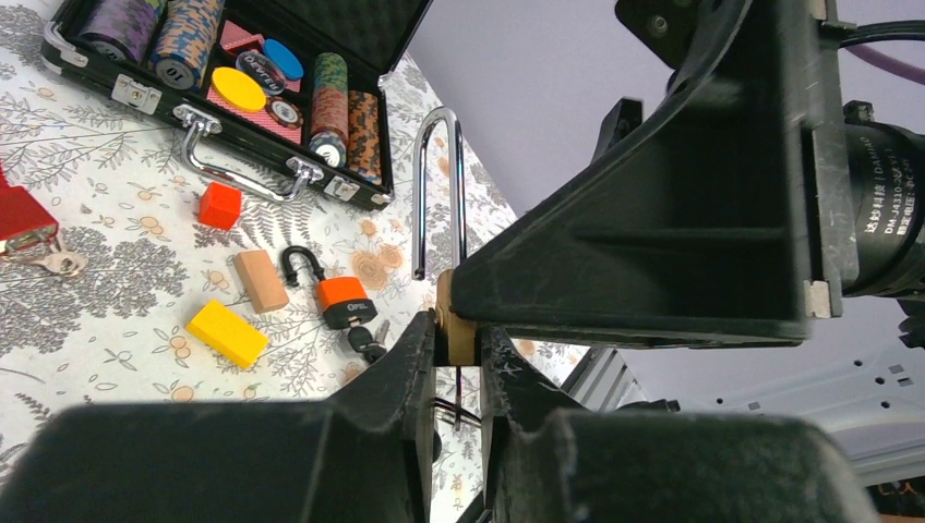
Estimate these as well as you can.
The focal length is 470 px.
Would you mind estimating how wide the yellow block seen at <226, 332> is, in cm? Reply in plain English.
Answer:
2.6cm, roughly.
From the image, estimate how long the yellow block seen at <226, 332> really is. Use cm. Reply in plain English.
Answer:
About 4.9cm, I think.
